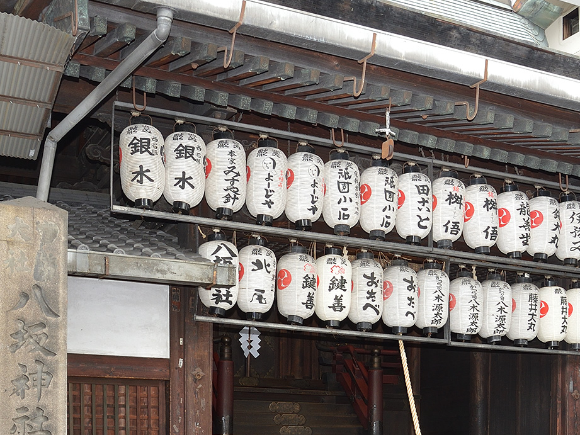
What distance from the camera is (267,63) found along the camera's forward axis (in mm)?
9196

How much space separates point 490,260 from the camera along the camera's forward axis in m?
11.6

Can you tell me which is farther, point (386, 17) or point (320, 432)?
point (320, 432)

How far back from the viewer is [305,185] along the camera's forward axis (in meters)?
10.5

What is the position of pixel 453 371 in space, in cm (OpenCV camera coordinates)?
(265, 251, 1544)

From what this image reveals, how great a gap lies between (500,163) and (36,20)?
22.6 ft

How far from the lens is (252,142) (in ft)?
36.5

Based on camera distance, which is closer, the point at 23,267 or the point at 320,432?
the point at 23,267

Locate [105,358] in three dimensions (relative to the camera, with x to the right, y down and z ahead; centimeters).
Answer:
(-191, 147, 1011)

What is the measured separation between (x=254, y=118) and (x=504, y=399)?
5858 mm

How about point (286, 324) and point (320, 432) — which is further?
point (320, 432)

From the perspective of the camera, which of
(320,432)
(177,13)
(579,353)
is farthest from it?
(320,432)

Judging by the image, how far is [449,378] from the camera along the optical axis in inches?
612

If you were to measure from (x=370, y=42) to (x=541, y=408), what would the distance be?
652 cm

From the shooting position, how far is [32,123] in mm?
9183

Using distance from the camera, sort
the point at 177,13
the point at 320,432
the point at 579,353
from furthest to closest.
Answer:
the point at 320,432 > the point at 579,353 > the point at 177,13

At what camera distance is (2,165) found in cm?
1309

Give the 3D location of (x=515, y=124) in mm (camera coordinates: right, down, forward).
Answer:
(2567, -1062, 10853)

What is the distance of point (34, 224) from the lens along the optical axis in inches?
266

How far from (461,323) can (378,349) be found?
4.44 metres

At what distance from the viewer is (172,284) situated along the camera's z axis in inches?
404

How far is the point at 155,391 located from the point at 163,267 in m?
1.75

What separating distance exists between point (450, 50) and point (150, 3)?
3.11 metres
